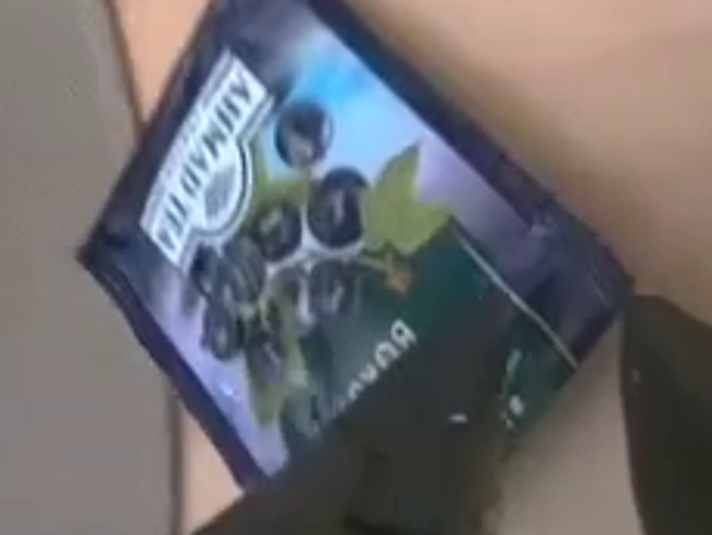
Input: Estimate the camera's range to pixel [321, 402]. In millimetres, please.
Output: Roughly 140 mm from the viewpoint.
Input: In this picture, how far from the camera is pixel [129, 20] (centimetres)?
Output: I'd say 15.7 cm.
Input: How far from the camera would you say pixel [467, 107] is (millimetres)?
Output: The camera is 123 mm from pixel [467, 107].
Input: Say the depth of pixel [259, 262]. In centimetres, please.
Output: The depth is 14.1 cm.
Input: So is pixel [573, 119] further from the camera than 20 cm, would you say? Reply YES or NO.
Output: NO
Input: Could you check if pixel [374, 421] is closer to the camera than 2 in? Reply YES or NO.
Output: NO
